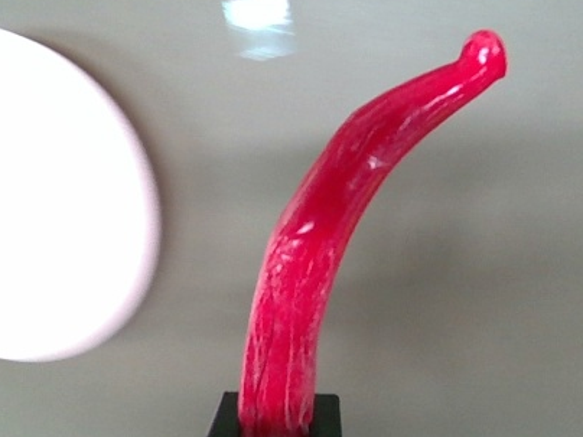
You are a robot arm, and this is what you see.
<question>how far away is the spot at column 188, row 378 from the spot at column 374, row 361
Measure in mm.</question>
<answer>121 mm</answer>
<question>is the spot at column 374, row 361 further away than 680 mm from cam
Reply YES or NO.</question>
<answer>NO</answer>
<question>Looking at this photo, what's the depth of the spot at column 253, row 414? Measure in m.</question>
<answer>0.14 m</answer>
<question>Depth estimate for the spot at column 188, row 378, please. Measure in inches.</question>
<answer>14 in</answer>
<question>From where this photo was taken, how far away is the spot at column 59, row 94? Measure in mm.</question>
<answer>316 mm</answer>
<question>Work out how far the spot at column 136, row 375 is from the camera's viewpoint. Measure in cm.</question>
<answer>37 cm</answer>
